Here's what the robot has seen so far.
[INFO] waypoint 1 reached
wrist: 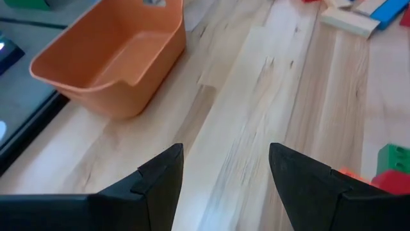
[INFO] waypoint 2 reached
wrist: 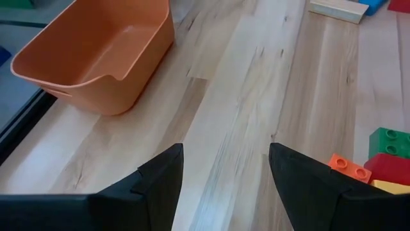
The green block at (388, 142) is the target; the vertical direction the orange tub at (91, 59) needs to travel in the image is down.
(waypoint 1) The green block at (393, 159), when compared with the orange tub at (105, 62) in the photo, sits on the right.
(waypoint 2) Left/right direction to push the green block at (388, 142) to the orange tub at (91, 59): left.
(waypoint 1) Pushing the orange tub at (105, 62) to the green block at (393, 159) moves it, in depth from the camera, closer
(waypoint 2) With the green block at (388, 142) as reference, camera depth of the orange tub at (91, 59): farther.
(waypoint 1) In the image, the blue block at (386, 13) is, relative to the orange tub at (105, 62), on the right.
